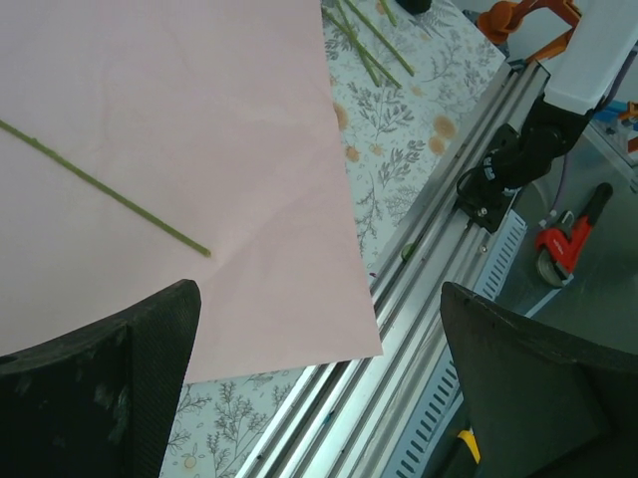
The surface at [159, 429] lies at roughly 11.3 cm from the camera.
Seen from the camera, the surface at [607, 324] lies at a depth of 57.2 cm.
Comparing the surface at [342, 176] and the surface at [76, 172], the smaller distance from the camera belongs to the surface at [76, 172].
